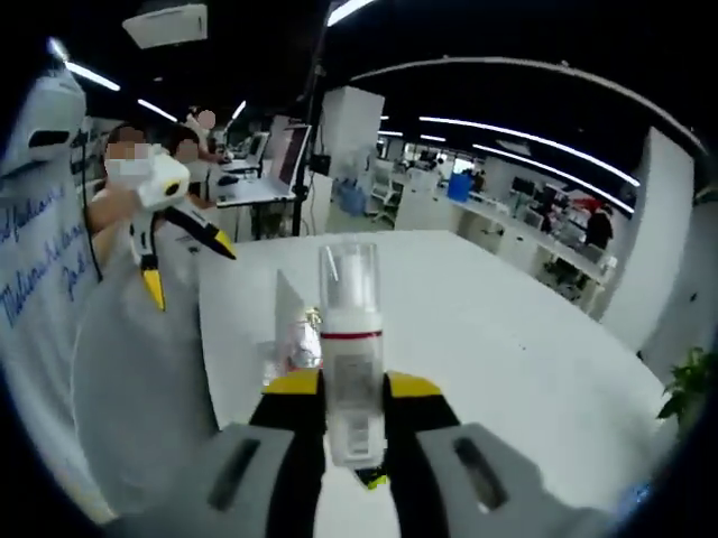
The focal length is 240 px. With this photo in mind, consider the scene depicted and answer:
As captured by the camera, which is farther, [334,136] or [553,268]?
[334,136]

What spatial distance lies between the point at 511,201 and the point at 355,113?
12.326 feet

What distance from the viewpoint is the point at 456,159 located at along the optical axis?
4662 mm

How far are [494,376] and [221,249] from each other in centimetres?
51.6

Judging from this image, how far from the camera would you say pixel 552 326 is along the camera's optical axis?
51.4 centimetres

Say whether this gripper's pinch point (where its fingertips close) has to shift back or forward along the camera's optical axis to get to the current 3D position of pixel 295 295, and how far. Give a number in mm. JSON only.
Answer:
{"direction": "forward", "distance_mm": 56}

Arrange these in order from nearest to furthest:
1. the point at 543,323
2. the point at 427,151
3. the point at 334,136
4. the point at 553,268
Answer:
the point at 543,323 → the point at 553,268 → the point at 334,136 → the point at 427,151

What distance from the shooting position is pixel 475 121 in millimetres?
3761

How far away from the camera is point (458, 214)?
271.2 cm

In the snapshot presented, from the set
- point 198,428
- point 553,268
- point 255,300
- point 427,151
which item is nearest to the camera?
point 198,428

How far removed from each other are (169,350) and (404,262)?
0.662m

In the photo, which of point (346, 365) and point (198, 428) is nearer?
point (346, 365)

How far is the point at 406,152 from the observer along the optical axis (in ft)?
16.176

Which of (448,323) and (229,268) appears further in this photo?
(229,268)

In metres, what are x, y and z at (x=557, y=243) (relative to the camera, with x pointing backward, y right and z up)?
(-2.037, 2.383, 0.283)

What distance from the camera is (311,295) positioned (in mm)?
500

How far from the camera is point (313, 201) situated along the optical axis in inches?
86.08

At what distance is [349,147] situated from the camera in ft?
13.033

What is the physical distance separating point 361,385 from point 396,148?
5840 millimetres

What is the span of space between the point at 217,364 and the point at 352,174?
4.288 metres

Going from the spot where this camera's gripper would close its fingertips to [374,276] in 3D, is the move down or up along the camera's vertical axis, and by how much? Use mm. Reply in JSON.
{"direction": "up", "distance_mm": 51}

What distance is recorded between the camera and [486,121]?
360.1cm

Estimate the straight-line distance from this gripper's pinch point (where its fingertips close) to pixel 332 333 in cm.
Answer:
4.8

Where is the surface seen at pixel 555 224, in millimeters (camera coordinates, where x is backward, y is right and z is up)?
(-2636, 3092, 666)

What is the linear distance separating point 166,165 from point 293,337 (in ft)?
0.850

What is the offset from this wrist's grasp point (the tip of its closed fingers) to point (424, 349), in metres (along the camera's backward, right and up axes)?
(-0.277, 0.114, -0.096)

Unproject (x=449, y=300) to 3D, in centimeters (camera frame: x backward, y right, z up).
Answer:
(-57.0, 23.8, -8.6)
